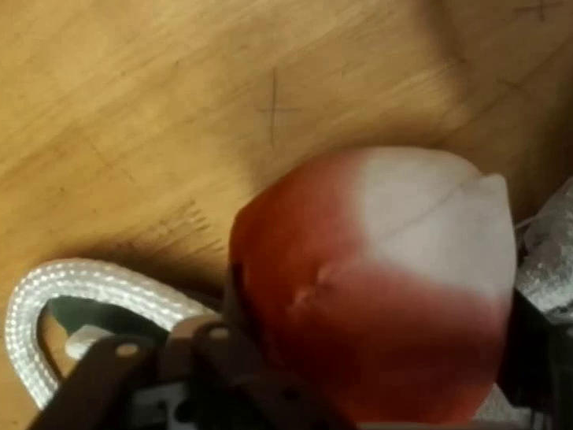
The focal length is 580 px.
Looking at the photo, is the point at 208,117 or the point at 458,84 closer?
the point at 458,84

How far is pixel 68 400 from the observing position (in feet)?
0.311

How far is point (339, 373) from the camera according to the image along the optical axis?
0.128 metres

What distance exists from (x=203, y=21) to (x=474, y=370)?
118mm

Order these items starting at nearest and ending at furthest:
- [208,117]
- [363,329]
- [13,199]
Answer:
[363,329] < [208,117] < [13,199]

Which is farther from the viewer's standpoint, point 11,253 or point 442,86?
point 11,253

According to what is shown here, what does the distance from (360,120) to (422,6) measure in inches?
1.38

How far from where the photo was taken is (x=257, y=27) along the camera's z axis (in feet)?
0.538

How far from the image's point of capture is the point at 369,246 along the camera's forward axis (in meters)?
0.128

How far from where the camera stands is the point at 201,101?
18.0 centimetres

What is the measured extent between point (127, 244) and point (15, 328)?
71mm

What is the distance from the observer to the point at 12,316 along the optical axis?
237 mm

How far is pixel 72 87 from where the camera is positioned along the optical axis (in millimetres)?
188

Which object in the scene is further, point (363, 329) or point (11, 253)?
point (11, 253)

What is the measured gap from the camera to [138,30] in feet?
0.567

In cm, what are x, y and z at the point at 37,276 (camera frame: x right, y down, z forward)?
(-9.8, 2.4, 22.3)

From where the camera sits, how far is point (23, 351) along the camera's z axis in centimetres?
24.6

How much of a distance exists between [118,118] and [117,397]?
115 millimetres

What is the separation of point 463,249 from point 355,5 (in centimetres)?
7.1

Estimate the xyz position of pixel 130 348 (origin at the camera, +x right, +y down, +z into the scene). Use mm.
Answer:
(-31, 26, 112)

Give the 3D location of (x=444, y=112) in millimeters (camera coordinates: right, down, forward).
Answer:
(44, -29, 164)

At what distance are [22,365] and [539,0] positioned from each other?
0.240 m

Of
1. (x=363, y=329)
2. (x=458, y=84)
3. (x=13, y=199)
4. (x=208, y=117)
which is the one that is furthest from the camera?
(x=13, y=199)
